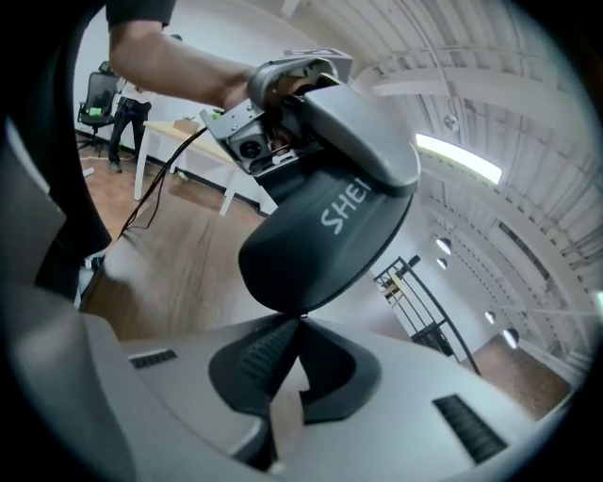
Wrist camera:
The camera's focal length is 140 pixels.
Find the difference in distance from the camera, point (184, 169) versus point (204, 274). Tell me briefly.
143.4 centimeters behind.
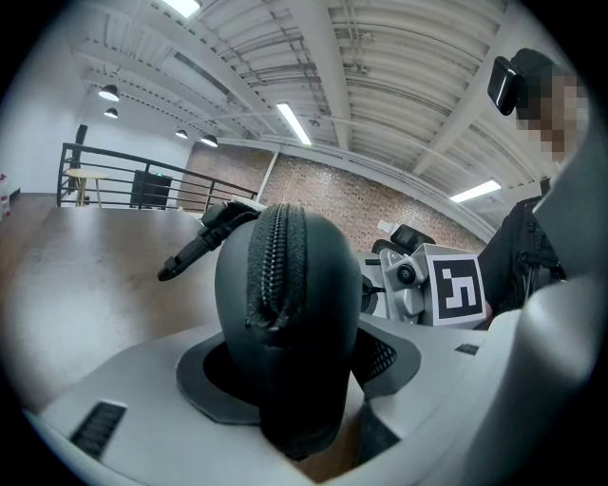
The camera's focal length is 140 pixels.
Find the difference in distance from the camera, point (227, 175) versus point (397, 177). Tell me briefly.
181.4 centimeters behind.
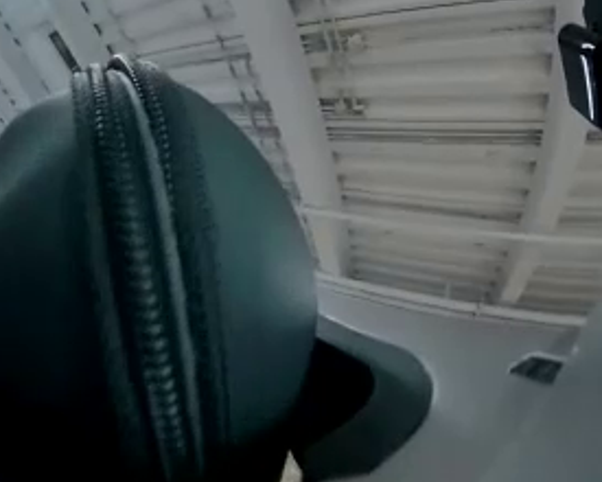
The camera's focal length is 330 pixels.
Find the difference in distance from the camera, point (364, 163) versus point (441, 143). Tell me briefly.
38.8 centimeters behind.
